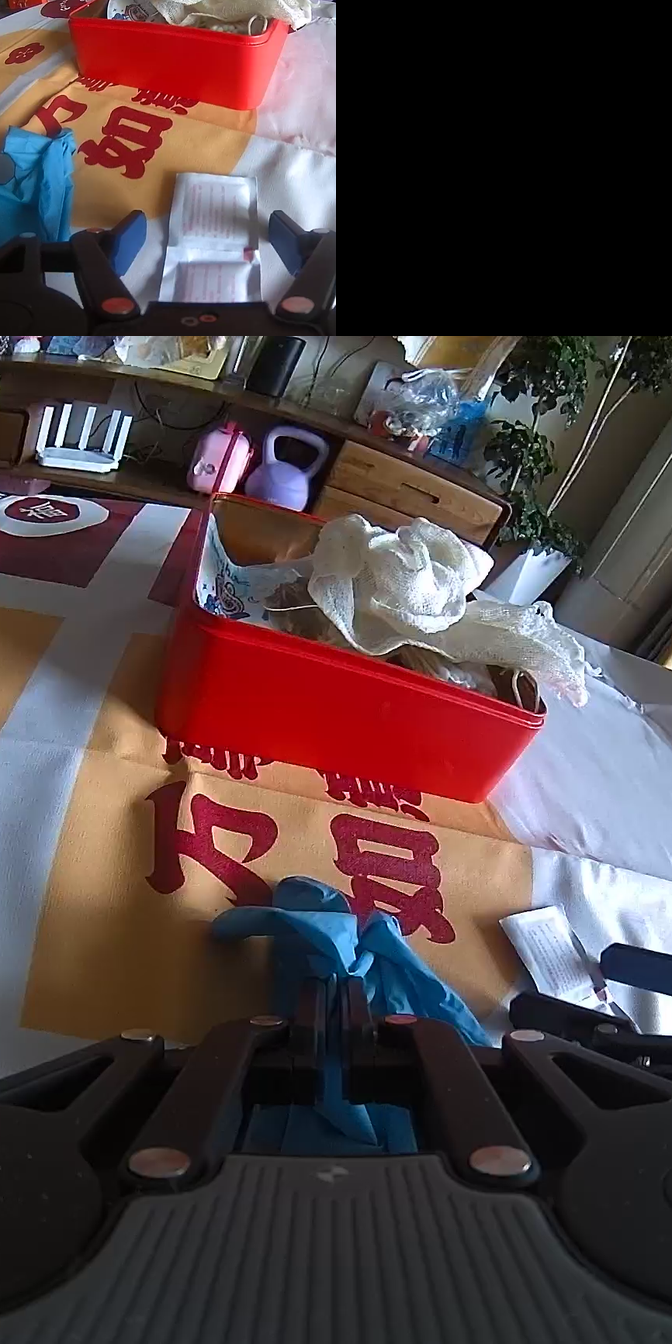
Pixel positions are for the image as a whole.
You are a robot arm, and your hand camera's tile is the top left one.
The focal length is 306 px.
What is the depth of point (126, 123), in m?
0.216
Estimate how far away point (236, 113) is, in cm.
23.1
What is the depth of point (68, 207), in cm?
15.3
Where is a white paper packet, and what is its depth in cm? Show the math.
Pixel: (216, 223)
Endpoints: (168, 237), (257, 237)
Size in pixels = 257 − 168 = 89 px
Physical size ≈ 4.7 cm
Depth = focal length × physical size / size in pixels = 306 × 4.7 / 89 = 16.2 cm
